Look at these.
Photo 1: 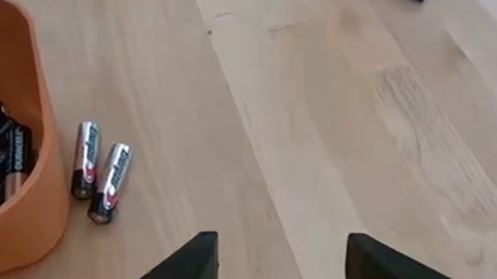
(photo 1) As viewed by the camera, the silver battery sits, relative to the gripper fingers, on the left.
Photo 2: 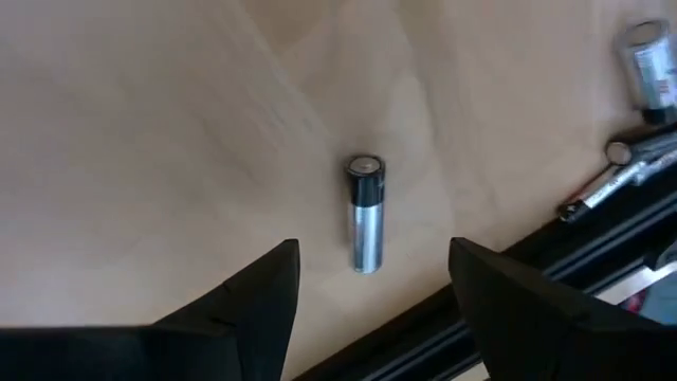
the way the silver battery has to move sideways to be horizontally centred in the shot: left.
